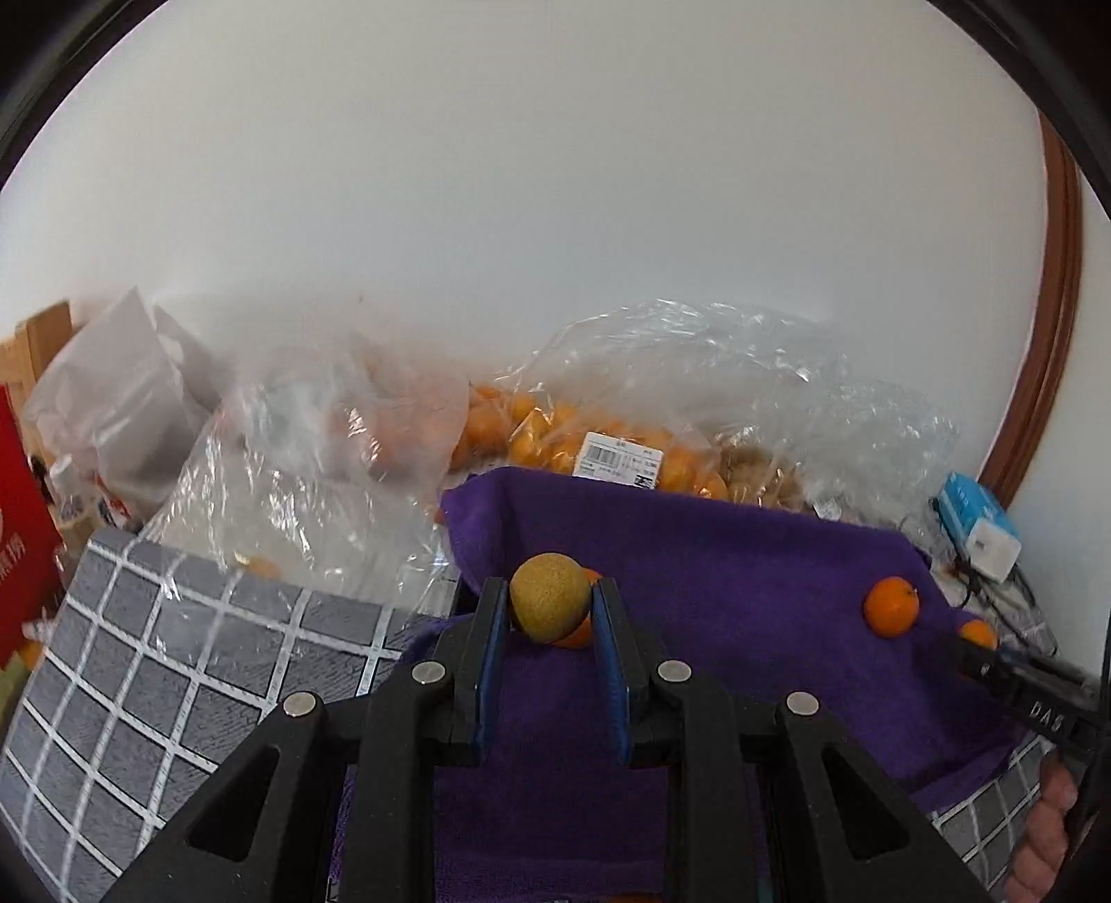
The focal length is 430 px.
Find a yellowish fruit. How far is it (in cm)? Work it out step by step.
Pixel: (549, 587)
Edge pixels: (535, 556), (566, 635)
Apparent size = sqrt((566 - 535)**2 + (635 - 556)**2) = 85 px
True size ~ 2.4 cm
Depth = focal length * true size / apparent size = 430 * 2.4 / 85 = 12.1 cm
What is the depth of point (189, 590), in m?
0.156
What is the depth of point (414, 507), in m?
0.218
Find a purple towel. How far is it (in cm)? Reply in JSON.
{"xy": [750, 594], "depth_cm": 23.6}
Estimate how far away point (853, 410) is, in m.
0.311
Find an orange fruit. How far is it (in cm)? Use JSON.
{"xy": [893, 600], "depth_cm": 20.1}
